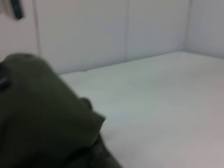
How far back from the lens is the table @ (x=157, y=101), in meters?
0.563
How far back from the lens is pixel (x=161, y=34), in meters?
1.050
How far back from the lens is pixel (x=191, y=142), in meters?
0.394
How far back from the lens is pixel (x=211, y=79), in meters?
0.729
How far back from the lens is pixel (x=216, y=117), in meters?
0.478
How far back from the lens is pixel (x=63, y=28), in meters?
0.785
